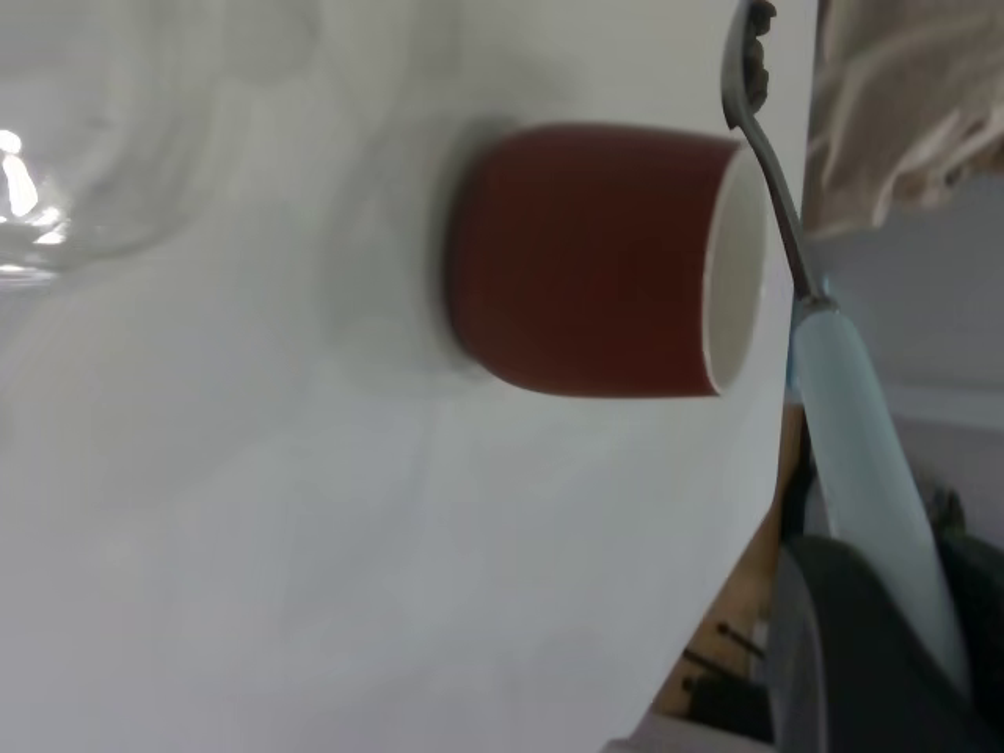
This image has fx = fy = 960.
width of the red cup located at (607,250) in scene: 11.5 centimetres
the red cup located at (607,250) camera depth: 28.8 centimetres
